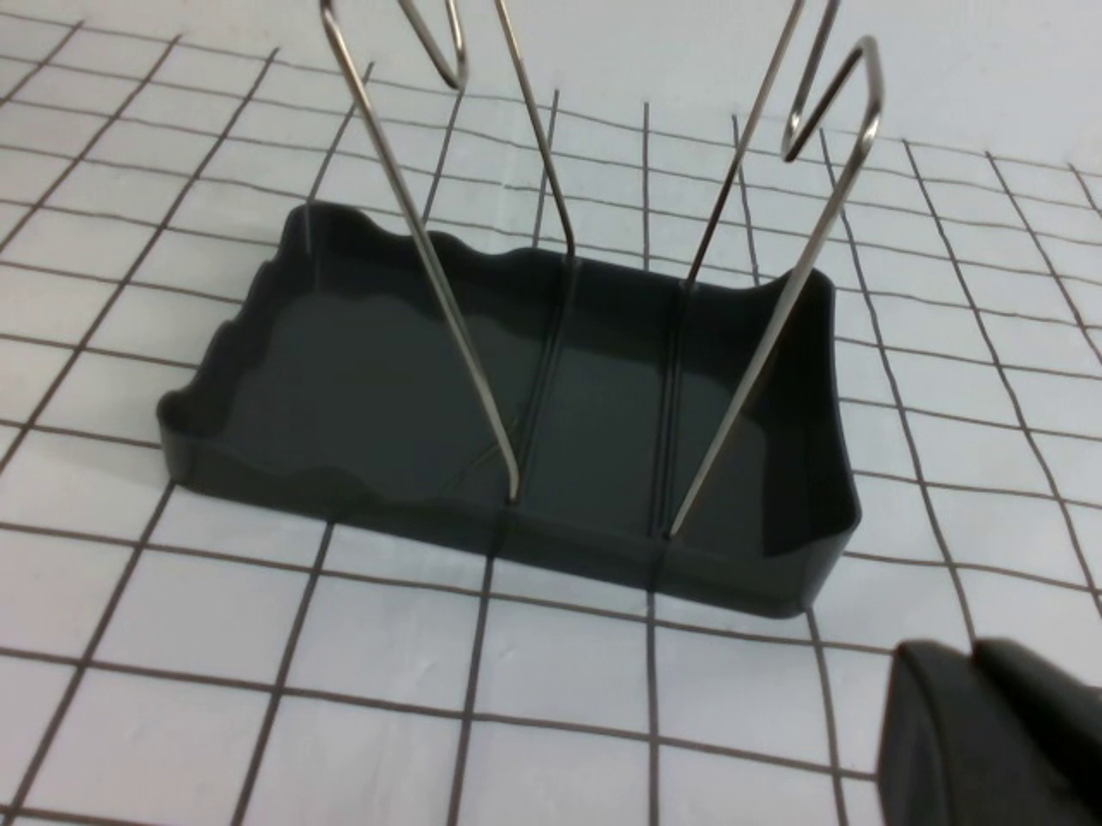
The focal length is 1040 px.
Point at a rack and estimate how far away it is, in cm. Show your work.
Pixel: (398, 381)
Edges: (256, 276), (832, 309)
Apparent size = √((832 − 256)² + (309 − 276)²) = 577 px
Actual size ≈ 20.6 cm
Distance = focal length × actual size ÷ apparent size = 1040 × 20.6 ÷ 577 = 37.1 cm
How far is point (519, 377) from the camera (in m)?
0.38
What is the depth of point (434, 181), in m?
0.47
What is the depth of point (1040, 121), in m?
0.57
